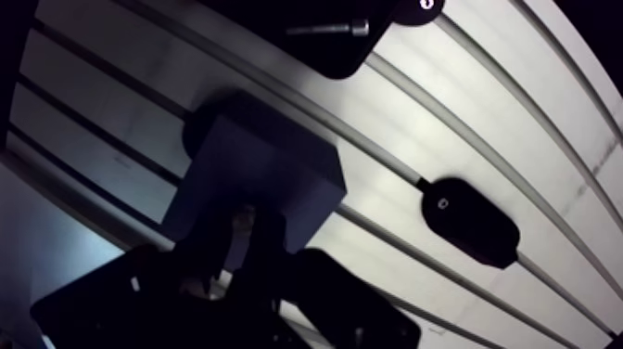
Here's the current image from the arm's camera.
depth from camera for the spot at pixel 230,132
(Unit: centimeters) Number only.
16.5
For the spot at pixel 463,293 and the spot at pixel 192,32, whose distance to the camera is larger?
spot at pixel 463,293
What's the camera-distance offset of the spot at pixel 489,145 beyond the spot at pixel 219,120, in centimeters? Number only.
7.3
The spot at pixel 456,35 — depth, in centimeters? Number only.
21.0
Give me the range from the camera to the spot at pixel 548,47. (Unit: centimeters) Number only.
20.1
